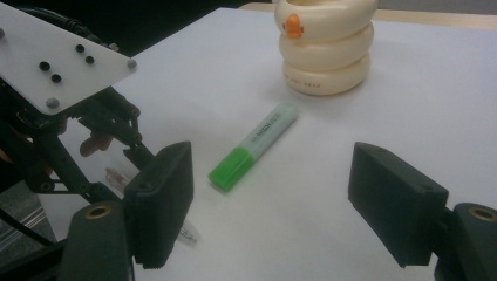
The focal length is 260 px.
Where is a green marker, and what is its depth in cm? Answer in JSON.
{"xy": [237, 163], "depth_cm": 23.1}
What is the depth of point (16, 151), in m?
0.159
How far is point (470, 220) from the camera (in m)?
0.060
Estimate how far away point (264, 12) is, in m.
0.533
